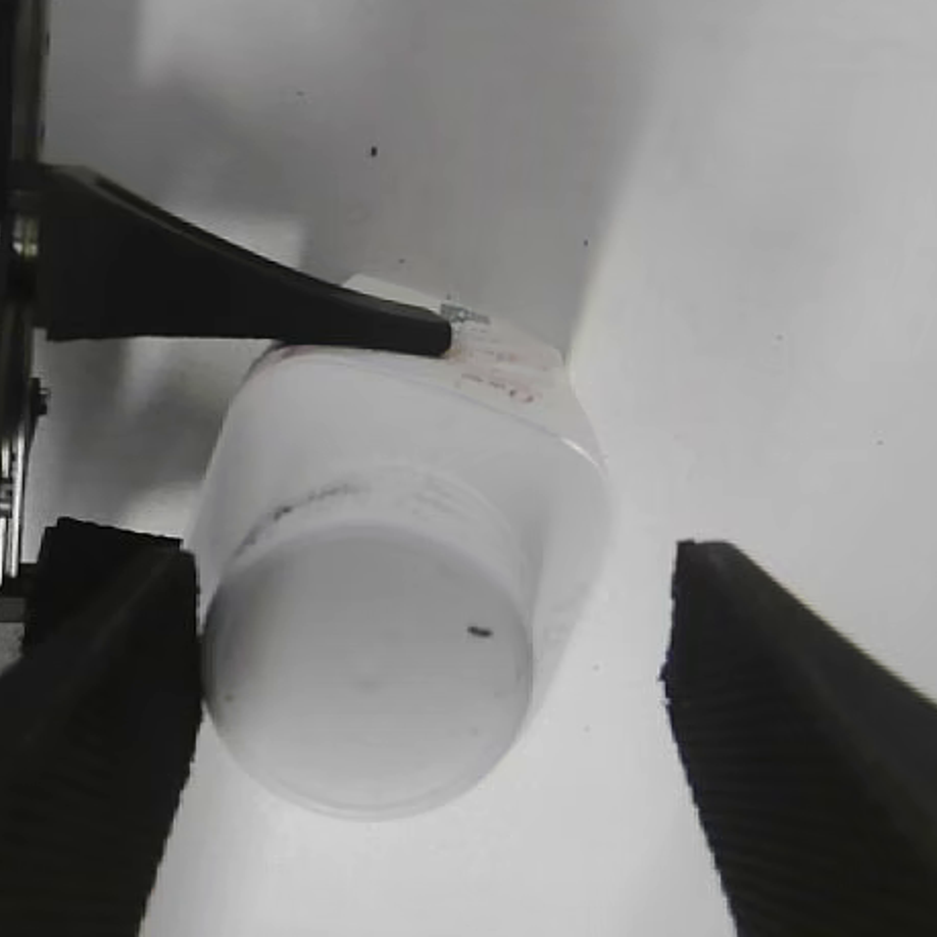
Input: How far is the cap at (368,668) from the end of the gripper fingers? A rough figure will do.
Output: around 1 cm
